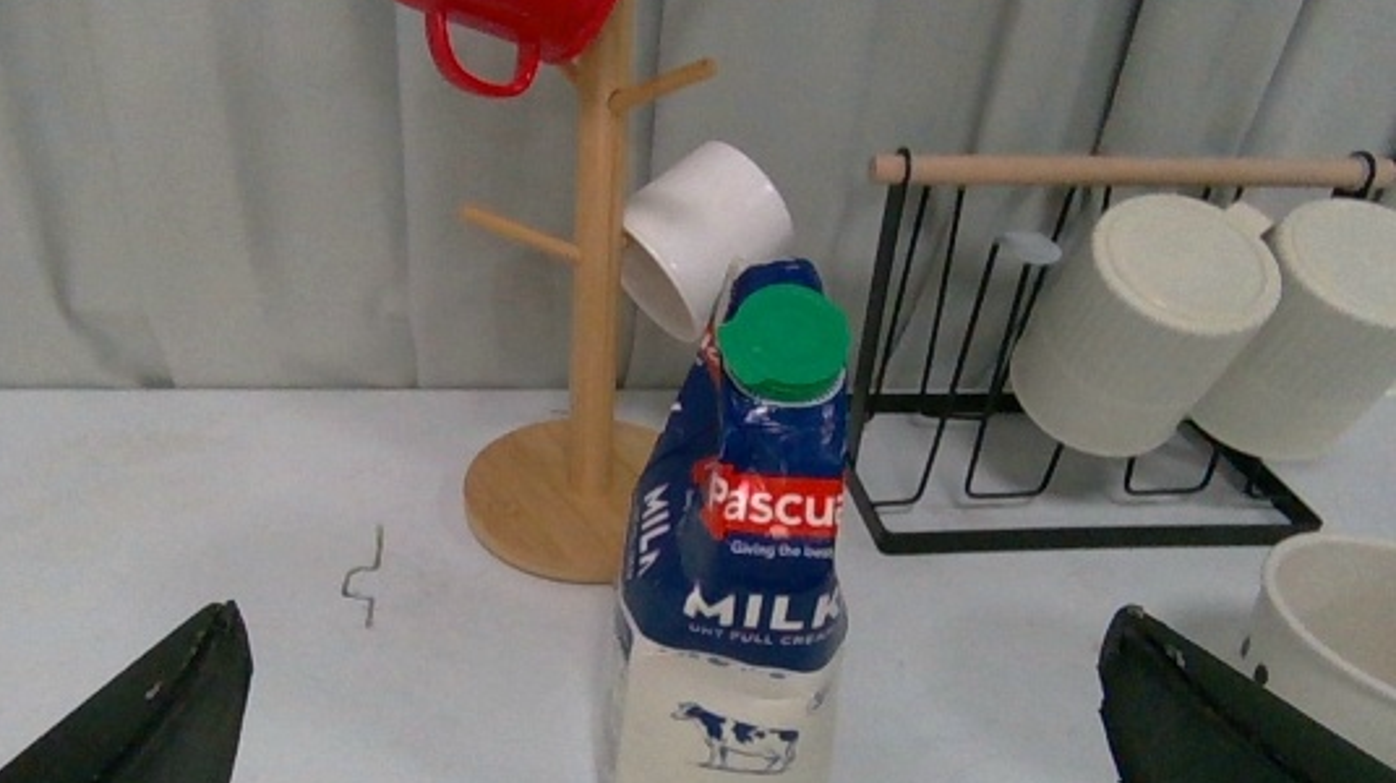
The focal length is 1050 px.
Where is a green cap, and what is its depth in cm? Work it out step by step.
Position in the image: (784, 345)
Endpoints: (744, 302), (831, 388)
Size in pixels = √((831 − 744)² + (388 − 302)²) = 122 px
Real size ≈ 3.1 cm
Depth = focal length × real size / size in pixels = 1050 × 3.1 / 122 = 26.7 cm
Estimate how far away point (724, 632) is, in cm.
28.9
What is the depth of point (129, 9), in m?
0.466
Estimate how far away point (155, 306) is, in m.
0.571
